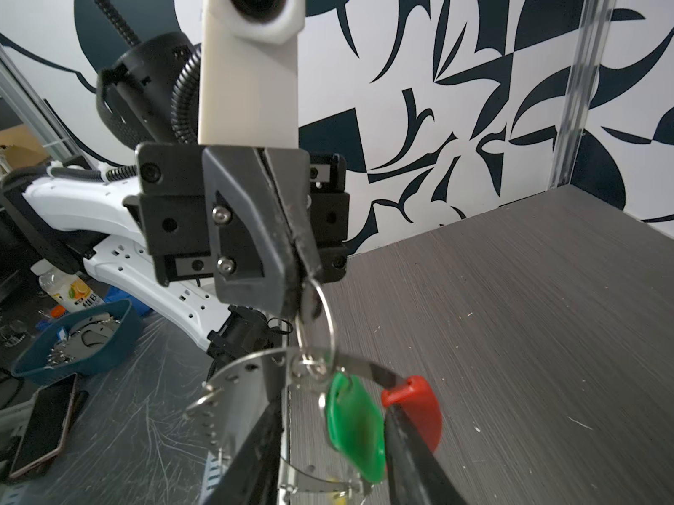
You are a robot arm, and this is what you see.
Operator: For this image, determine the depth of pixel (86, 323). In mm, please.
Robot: 697
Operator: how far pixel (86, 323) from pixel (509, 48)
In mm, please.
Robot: 1117
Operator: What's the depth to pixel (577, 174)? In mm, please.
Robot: 689
